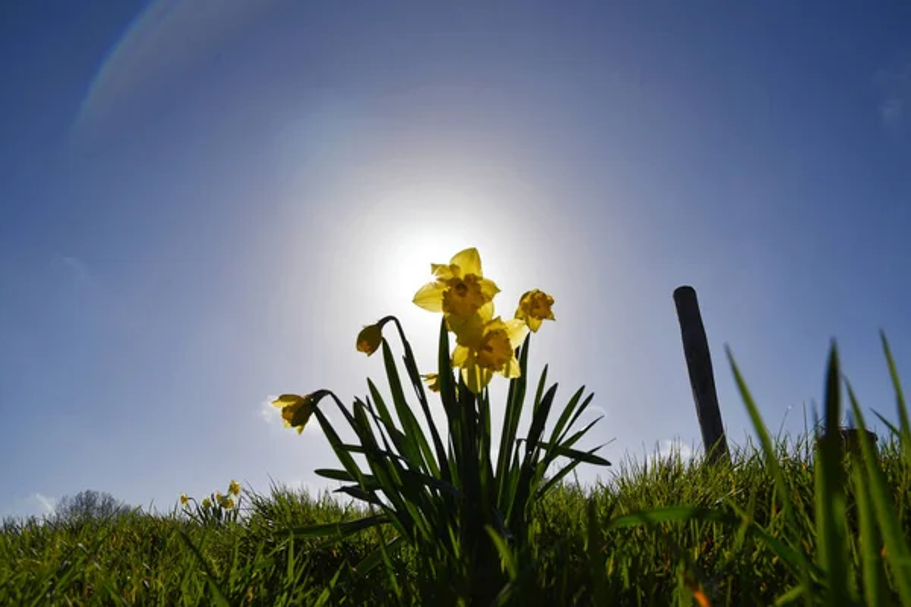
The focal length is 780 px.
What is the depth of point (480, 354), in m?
0.848
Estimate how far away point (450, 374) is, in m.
0.889
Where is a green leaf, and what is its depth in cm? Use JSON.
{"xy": [340, 527], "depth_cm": 89.8}
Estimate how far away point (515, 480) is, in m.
0.873
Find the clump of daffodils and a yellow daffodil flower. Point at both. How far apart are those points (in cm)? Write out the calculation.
Clump of daffodils: at (460, 320), depth ~ 85.0 cm
Yellow daffodil flower: at (457, 287), depth ~ 86.1 cm
Difference across the image ~ 3.7 cm
Depth difference = 86.1 - 85.0 = 1.1 cm
Total distance = sqrt(difference across the image**2 + depth difference**2) = sqrt(3.7**2 + 1.1**2) = 3.9 cm
